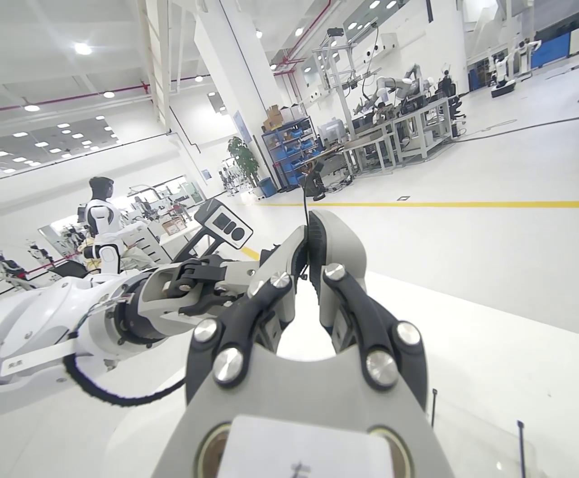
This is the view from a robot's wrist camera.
Query: How far away does pixel column 224, row 338 sit from the point where this was shot?
Result: 0.06 m
Query: Tell me the distance from the viewpoint to pixel column 139, row 83.
Result: 5.81 m
Query: Please report the distance between the lens and pixel column 424, row 29.
Result: 4.60 m
Query: Is it the case that pixel column 348, row 146 lies farther from the camera than pixel column 279, row 238?
Result: Yes
